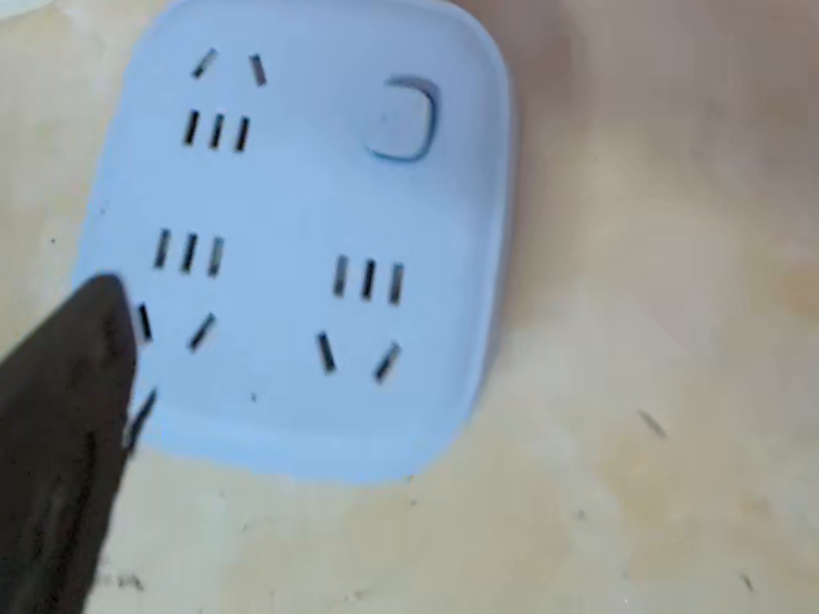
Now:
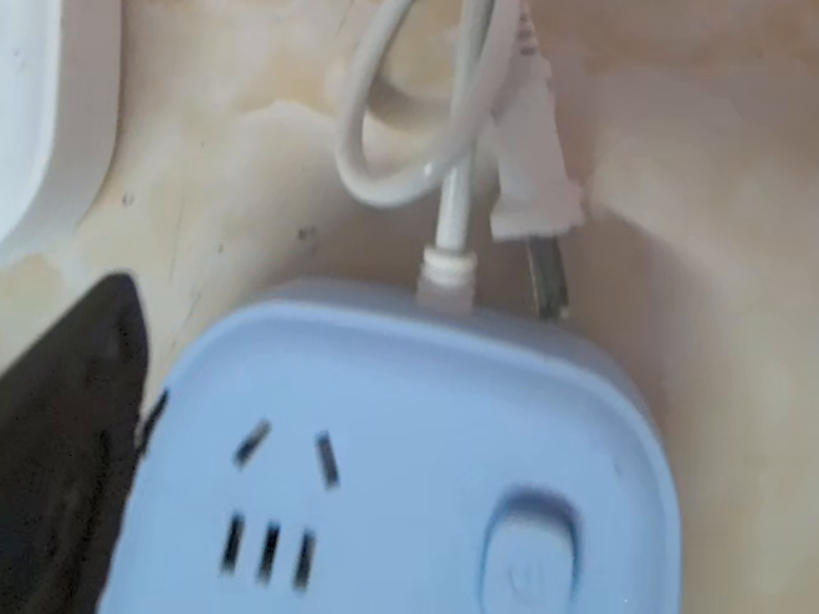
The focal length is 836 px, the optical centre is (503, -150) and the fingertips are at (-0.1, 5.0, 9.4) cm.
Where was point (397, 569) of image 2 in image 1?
[308, 133]
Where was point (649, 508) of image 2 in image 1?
[487, 80]
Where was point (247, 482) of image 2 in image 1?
[201, 89]
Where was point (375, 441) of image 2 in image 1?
[293, 55]
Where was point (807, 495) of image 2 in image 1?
[630, 119]
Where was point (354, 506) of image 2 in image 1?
[277, 97]
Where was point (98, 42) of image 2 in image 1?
out of view
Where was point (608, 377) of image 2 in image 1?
[464, 13]
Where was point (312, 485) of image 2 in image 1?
[247, 86]
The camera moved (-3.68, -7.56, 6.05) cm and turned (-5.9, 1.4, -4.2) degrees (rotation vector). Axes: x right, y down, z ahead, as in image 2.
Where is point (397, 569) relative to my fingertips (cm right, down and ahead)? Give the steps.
In image 1: (308, 133)
Lens distortion: small
Without the rotation = (308, 133) rotated by (5.9, -1.4, 4.2) degrees = (275, 26)
Shift in y = 26 - 569 = -543 px
Pixels from centre = 26 - (-150) = 176 px
Depth = (focal length * move down - pixels from centre * move ahead) / shift = (836 * (-7.56) - 176 * 6.05) / (-543) = (-6320.16 - 1064.8) / (-543) = -7384.96 / (-543) = 13.6 cm
Right of the camera ≈ -1.7 cm
Down from the camera ≈ 11.0 cm
Offset = (right, down, depth) - fingertips = (-1.7, 11.0, 13.6) - (-0.1, 5.0, 9.4) = (-1.6, 6.0, 4.2) cm
If I closed now, would that point be between the fingertips? no
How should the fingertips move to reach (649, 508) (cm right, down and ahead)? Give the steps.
In image 1: (487, 80)
Lens distortion: small
Without the rotation = (487, 80) rotated by (5.9, -1.4, 4.2) degrees = (454, -13)
Shift in y = -13 - 508 = -521 px
Pixels from centre = -13 - (-150) = 137 px
Depth = (focal length * move down - pixels from centre * move ahead) / shift = (836 * (-7.56) - 137 * 6.05) / (-521) = (-6320.16 - 828.85) / (-521) = -7149.01 / (-521) = 13.7 cm
Right of the camera ≈ 2.4 cm
Down from the camera ≈ 10.1 cm
Offset = (right, down, depth) - fingertips = (2.4, 10.1, 13.7) - (-0.1, 5.0, 9.4) = (2.5, 5.1, 4.3) cm
If I closed now, would that point be between the fingertips? no
